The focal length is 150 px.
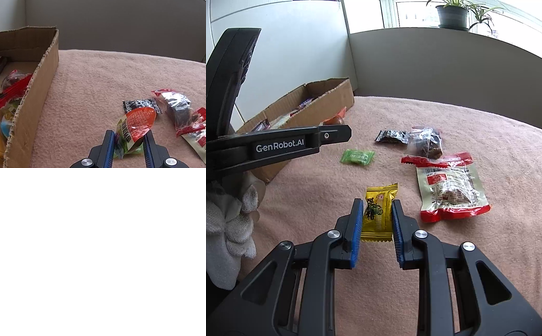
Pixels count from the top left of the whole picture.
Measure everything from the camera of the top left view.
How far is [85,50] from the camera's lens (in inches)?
11.27

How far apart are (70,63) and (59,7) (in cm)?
48.0

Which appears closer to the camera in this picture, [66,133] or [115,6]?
[66,133]

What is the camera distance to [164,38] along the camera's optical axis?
2.404 feet

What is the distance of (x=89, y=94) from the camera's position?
0.203 metres

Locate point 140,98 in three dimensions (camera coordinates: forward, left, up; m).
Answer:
(0.209, -0.055, -0.021)

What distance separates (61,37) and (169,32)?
1.886 feet

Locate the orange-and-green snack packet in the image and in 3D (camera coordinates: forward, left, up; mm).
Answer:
(135, 126), at (99, -23, -30)

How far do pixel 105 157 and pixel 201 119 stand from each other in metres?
0.185

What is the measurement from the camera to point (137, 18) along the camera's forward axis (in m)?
0.652

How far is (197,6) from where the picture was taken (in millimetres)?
590

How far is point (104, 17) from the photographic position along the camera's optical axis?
0.639 metres

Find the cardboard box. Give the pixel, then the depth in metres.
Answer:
[37,90], 0.138 metres

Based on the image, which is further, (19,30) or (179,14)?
(179,14)

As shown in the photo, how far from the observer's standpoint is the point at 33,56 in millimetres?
237

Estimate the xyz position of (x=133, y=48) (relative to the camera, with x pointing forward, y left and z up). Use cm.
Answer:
(76.9, -16.2, 19.3)

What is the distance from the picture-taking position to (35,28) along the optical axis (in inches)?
8.28

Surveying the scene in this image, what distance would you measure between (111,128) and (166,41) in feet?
2.410

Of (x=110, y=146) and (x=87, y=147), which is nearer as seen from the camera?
(x=110, y=146)
